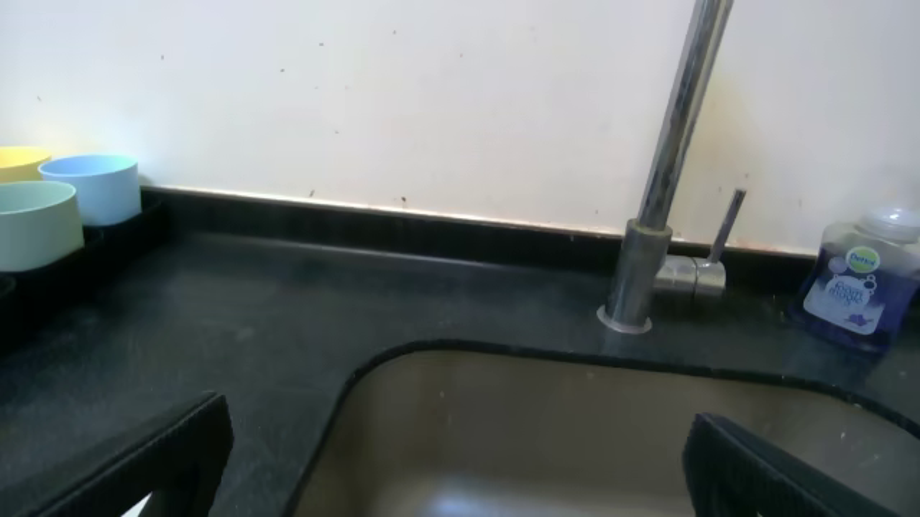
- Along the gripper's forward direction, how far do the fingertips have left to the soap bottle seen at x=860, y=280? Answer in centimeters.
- It's 26 cm.
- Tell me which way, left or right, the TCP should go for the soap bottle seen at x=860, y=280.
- Right for the soap bottle seen at x=860, y=280.
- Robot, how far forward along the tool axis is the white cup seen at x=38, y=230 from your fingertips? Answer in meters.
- About 0.25 m.
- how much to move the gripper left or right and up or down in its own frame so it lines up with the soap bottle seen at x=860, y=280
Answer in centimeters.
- Go 32 cm to the right and 12 cm down.
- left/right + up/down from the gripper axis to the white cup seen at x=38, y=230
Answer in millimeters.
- The alignment correction needed for the white cup seen at x=38, y=230 in the gripper frame is 325 mm to the left and 73 mm down.
